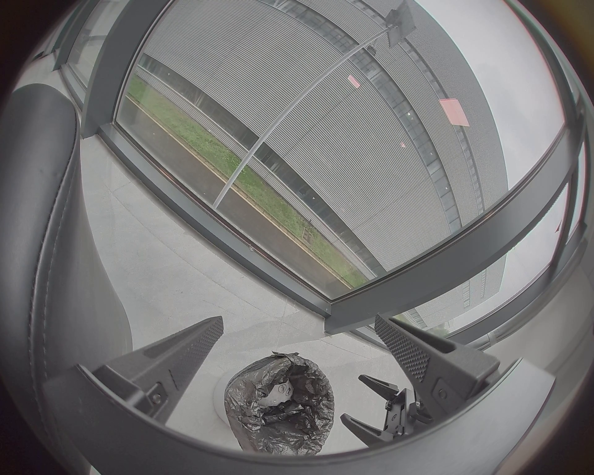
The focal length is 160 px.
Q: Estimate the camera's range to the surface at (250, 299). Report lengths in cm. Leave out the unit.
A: 55.5
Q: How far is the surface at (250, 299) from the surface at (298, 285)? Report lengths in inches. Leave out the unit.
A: 9.3
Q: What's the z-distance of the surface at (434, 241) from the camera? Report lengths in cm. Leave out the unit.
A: 53.4
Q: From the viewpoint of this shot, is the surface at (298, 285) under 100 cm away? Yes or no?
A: Yes.
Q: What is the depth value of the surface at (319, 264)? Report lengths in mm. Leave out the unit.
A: 677
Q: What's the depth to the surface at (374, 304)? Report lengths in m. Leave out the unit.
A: 0.625
